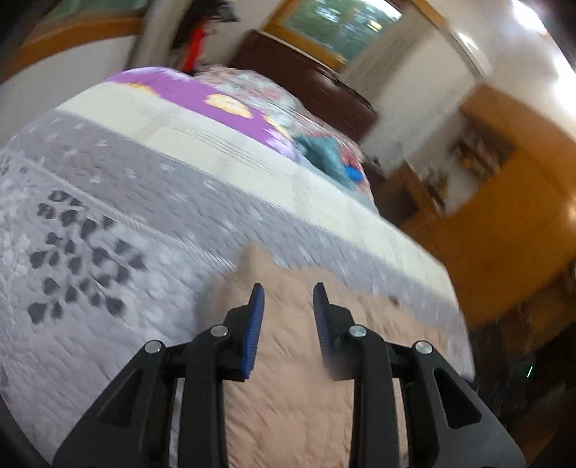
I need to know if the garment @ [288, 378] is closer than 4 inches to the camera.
nope
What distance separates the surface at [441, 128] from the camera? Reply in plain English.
The camera is 85.8 inches from the surface at [441, 128].
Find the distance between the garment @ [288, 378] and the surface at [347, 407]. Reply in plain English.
They're about 4.4 inches apart.
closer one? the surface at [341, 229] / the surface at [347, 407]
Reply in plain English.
I'd say the surface at [347, 407].
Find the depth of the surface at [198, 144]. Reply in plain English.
Roughly 16.1 inches from the viewpoint.
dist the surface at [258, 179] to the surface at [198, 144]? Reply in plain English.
6.0 inches or so.
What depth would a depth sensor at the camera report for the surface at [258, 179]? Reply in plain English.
Close to 17.5 inches.
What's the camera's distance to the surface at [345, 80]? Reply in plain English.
Its depth is about 75.0 inches.
